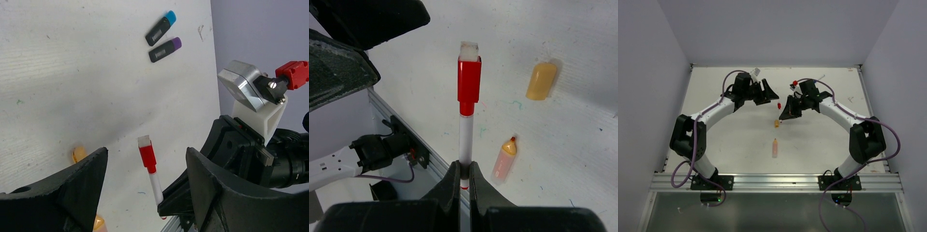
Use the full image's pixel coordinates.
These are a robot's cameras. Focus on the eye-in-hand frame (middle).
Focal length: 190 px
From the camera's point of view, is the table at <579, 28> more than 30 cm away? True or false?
False.
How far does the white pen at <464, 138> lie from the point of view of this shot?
12.3 cm.
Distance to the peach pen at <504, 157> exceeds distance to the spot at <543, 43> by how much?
8.3 cm.
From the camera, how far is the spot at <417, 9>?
11.1 cm.
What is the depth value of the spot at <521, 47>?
22.2 cm.
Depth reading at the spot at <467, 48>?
9.4 cm.
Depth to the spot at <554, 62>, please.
20.1 cm.
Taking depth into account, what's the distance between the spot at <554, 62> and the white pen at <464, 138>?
14.2 cm.
